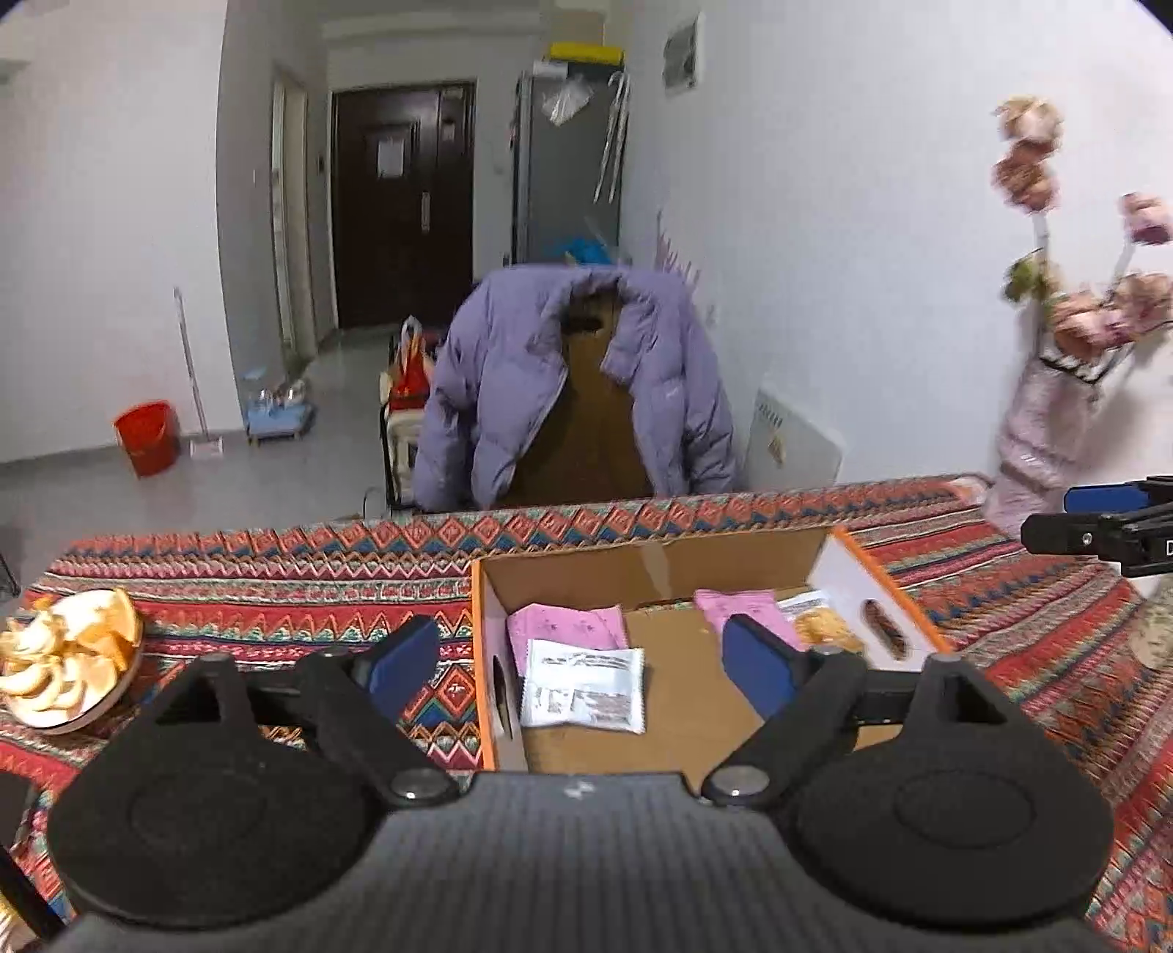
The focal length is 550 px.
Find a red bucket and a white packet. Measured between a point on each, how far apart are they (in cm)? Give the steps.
Red bucket: pixel (147, 435), depth: about 203.0 cm
White packet: pixel (582, 693), depth: about 36.0 cm
Difference across the image: about 214.9 cm
Depth difference = 203.0 - 36.0 = 167.0 cm
Straight-line distance = sqrt(difference across the image^2 + depth difference^2) = sqrt(214.9^2 + 167.0^2) = 272.2 cm
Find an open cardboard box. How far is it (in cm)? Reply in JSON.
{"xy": [660, 564], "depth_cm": 45.5}
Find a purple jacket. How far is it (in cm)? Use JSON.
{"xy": [520, 355], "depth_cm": 110.5}
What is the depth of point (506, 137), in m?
3.77
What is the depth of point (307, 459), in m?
2.28
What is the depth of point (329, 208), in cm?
371.8
